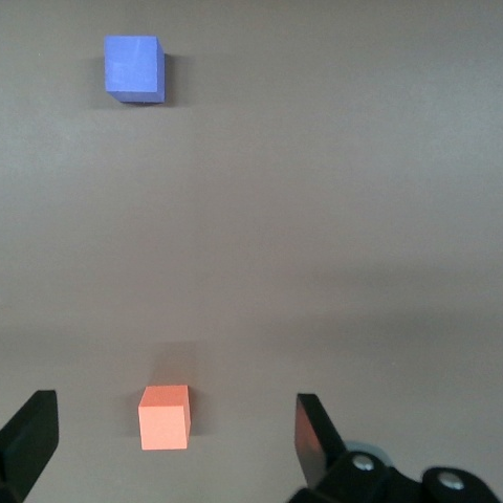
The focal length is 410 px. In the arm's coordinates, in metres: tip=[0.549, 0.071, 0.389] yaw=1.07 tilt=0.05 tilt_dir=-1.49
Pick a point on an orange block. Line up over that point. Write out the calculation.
Orange block: pixel (163, 416)
Spot straight below the gripper: (208, 256)
Offset right in the image: about -0.059 m
Offset up in the image: about -0.205 m
Image right, in the arm's axes = (cos(yaw), sin(yaw)) = (cos(1.07), sin(1.07)) = (0.480, 0.877)
Image up, in the arm's axes = (-sin(yaw), cos(yaw)) = (-0.877, 0.480)
Move = offset right * image right + offset up * image up = -0.059 * (0.480, 0.877) + (-0.205) * (-0.877, 0.480) = (0.151, -0.150) m
Goal = tip + move = (0.549, 0.071) + (0.151, -0.150) = (0.700, -0.079) m
Distance to move = sqrt(0.151^2 + (-0.150)^2) = 0.213 m
Lined up before moving (within 0.02 m)? 0.213 >= 0.02, so no
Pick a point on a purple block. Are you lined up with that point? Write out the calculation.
Purple block: pixel (131, 69)
Spot straight below the gripper: (208, 256)
Offset right in the image: about -0.082 m
Offset up in the image: about 0.222 m
Image right, in the arm's axes = (cos(yaw), sin(yaw)) = (cos(1.07), sin(1.07)) = (0.480, 0.877)
Image up, in the arm's axes = (-sin(yaw), cos(yaw)) = (-0.877, 0.480)
Move = offset right * image right + offset up * image up = -0.082 * (0.480, 0.877) + 0.222 * (-0.877, 0.480) = (-0.234, 0.035) m
Goal = tip + move = (0.549, 0.071) + (-0.234, 0.035) = (0.315, 0.106) m
Distance to move = sqrt((-0.234)^2 + 0.035^2) = 0.237 m
Lined up (within 0.02 m)? 0.237 >= 0.02, so no
